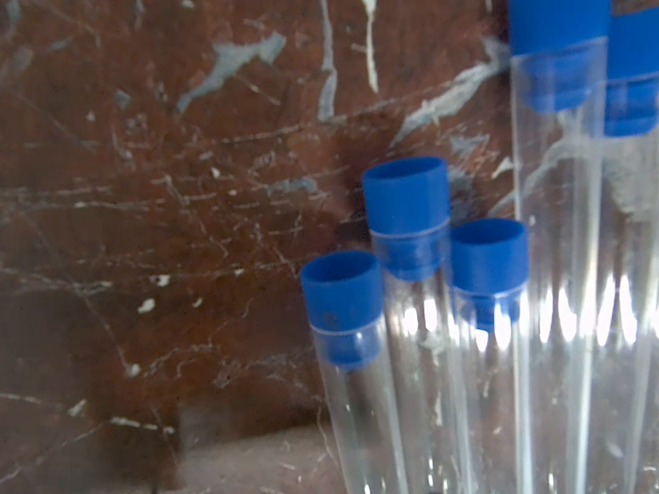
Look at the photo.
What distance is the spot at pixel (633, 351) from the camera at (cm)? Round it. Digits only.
12

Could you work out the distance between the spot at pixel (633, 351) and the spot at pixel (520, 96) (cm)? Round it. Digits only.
7

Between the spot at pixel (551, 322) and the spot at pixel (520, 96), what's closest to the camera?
spot at pixel (520, 96)

